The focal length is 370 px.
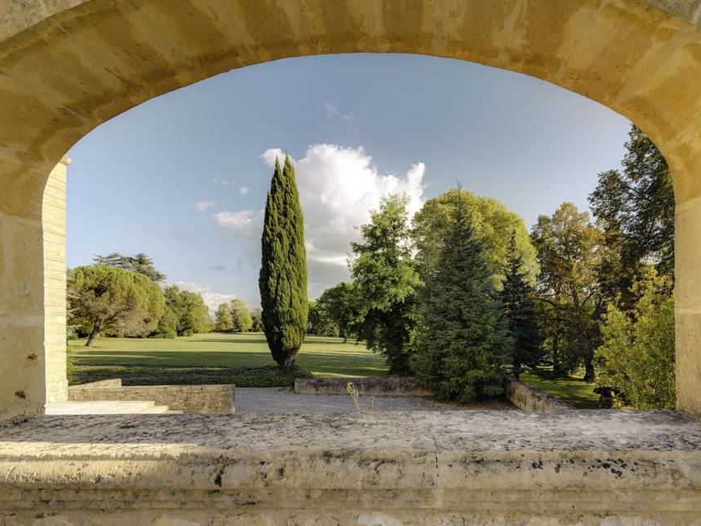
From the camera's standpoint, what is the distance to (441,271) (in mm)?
12290

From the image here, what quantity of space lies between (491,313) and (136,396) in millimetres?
10170

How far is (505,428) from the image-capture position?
1.35m

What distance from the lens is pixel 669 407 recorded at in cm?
583

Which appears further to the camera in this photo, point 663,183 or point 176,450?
point 663,183

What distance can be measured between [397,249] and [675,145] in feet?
49.4

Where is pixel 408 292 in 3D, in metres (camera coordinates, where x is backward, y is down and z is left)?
(-15.05, 1.22, -2.37)

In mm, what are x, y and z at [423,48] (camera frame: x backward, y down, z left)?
(-1454, -838, -287)

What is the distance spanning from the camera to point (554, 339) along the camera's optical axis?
670 inches

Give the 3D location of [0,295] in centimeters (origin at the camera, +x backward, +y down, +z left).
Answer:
(-149, 13, 134)

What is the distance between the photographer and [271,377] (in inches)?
573

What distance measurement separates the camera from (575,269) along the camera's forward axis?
56.1 feet

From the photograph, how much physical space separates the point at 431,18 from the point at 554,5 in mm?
393

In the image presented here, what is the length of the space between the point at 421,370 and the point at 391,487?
443 inches

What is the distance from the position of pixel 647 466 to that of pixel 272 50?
1.89 m

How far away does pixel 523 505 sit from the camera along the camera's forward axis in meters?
1.08

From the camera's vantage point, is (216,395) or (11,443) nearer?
(11,443)

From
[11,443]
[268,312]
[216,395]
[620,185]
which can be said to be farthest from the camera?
[268,312]

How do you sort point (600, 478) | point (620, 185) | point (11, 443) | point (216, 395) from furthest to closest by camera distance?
point (620, 185)
point (216, 395)
point (11, 443)
point (600, 478)

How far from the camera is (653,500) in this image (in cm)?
106

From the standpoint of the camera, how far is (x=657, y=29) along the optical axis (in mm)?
1152

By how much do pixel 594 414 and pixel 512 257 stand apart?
1554 centimetres

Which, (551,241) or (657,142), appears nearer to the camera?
(657,142)
